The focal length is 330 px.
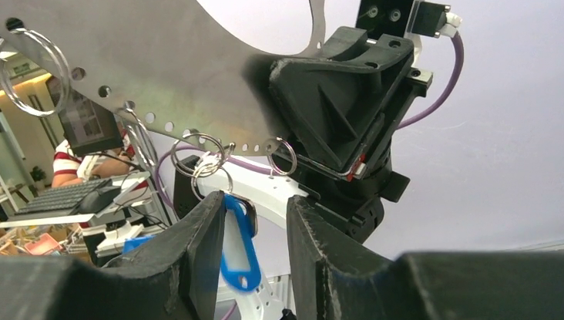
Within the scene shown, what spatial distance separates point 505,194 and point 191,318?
0.903 meters

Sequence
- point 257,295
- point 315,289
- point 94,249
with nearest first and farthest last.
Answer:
point 315,289, point 257,295, point 94,249

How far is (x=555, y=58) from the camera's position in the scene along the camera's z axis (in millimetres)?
702

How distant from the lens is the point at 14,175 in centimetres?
436.8

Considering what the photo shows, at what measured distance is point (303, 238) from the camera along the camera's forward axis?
3.74 inches

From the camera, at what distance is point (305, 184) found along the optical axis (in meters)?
0.337

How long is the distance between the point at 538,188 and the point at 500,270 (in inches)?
37.16

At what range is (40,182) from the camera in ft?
15.134

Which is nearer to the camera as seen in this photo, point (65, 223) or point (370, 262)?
point (370, 262)

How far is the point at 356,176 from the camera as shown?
21.1cm

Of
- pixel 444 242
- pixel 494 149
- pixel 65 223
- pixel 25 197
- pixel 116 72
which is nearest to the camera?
pixel 116 72

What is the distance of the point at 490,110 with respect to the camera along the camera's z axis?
2.441 feet

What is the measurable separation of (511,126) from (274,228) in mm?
590

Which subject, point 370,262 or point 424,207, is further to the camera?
point 424,207

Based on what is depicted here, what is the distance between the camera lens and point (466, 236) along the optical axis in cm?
83.9

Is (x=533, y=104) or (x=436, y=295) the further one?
(x=533, y=104)

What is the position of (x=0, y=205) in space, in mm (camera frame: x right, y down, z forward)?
(-3274, 530, 3633)

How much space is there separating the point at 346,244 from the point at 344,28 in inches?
7.44

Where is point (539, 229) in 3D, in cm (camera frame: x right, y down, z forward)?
(60.8, 16.4, 81.9)

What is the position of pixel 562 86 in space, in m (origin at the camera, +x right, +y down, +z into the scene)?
(0.576, -0.151, 0.718)

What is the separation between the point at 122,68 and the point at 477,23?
2.539 feet

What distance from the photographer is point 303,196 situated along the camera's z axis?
0.347m

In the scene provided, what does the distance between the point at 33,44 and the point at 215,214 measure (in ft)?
0.243
